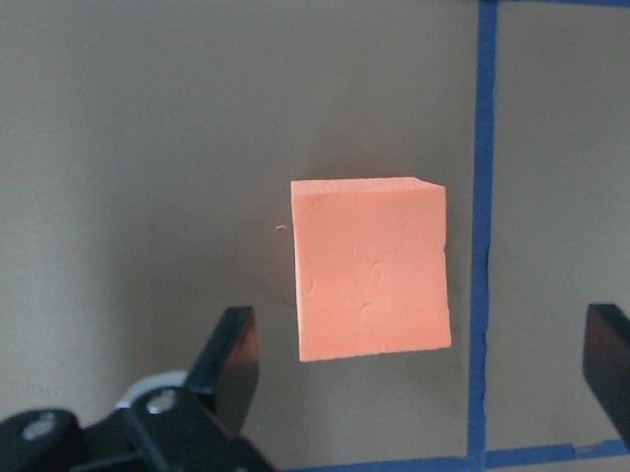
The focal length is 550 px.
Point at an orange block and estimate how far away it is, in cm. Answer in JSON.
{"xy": [368, 234], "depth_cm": 20.1}
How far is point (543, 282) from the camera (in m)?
0.274
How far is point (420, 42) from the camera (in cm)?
25.5
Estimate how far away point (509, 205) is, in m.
0.268
